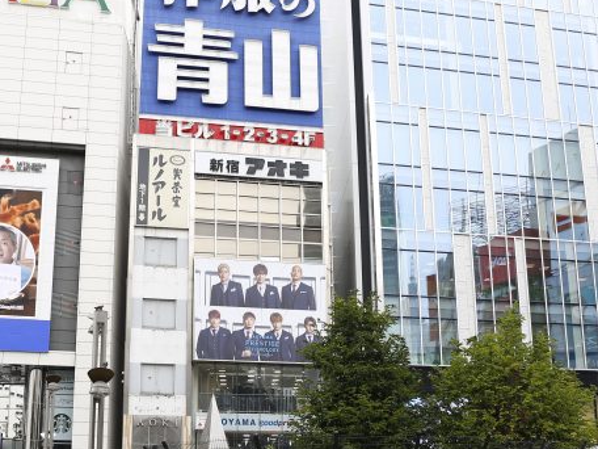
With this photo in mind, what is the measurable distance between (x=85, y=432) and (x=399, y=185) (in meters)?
23.8

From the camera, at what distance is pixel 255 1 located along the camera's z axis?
186 feet

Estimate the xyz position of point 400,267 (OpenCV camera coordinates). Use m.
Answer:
(6.05, 2.59, 52.53)

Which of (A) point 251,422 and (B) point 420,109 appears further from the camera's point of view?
(B) point 420,109

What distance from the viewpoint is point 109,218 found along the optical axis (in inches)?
1910

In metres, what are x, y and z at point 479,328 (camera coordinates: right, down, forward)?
(10.77, 6.28, 52.48)

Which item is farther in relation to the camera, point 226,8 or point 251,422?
point 226,8

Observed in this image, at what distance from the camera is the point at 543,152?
57534 millimetres

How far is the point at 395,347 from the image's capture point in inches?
1244

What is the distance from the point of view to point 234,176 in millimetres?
51186

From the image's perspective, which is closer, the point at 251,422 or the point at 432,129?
the point at 251,422

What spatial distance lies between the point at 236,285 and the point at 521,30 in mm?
27527

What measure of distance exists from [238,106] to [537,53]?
2128cm

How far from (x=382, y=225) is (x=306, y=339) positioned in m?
9.41

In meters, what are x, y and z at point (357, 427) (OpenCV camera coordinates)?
(1.94, 6.78, 28.91)

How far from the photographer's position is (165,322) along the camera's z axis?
47.7 meters

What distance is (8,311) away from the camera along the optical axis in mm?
45643

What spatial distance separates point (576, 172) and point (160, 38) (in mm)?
27759

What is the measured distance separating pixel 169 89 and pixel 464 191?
1927cm

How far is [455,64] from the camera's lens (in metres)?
58.3

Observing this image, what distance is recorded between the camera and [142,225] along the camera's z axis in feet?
161
